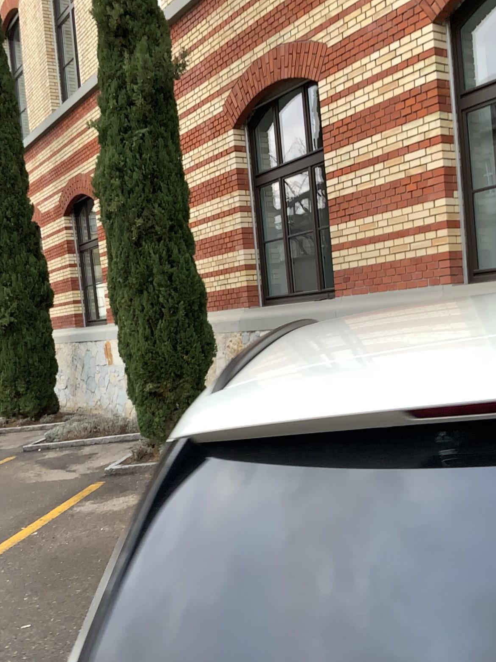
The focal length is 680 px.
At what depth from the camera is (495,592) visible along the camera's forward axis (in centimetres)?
67

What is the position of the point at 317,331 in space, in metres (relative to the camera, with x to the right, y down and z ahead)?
(0.15, 0.00, 1.43)

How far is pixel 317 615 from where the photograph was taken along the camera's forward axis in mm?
717

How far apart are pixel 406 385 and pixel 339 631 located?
0.97 ft

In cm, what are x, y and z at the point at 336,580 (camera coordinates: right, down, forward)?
(10, 27, 74)

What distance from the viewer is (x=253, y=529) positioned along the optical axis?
2.71 feet

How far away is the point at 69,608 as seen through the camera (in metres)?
3.77

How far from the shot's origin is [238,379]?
1151 millimetres

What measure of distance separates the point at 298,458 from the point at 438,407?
0.20 metres

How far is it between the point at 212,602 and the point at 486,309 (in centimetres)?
77

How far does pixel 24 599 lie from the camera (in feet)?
13.2

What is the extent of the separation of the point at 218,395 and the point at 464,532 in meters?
0.44

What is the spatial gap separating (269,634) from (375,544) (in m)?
0.15

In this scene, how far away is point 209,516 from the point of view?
88cm

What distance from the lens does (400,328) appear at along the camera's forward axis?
1213mm

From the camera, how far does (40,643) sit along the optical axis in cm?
340

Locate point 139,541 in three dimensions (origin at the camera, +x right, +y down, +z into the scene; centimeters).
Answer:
(-15, 29, 92)
